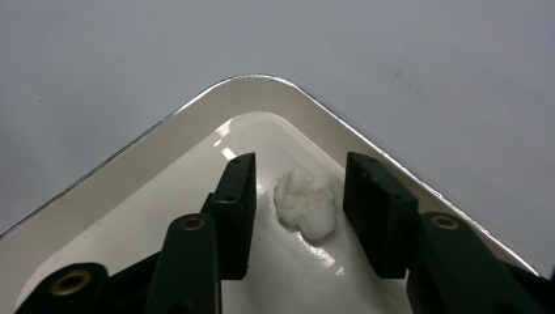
In the real scene, the white tray seen at column 131, row 162 and the point at column 541, row 219 are separated by 15.8 cm, point to point.
In this image, the depth of the white tray seen at column 131, row 162 is roughly 11.8 cm.
As far as I can tell, the point at column 244, row 194 is 7.5 cm from the camera.
Measured from the camera, the point at column 541, row 219 is 10.2 cm away.
Out of the point at column 520, row 18 and the point at column 478, row 145, closest to the camera is the point at column 478, row 145.
The camera is separated from the point at column 73, row 238 by 11.7 cm.
Along the camera's viewing axis, the point at column 363, row 110 is 13.3 cm out.
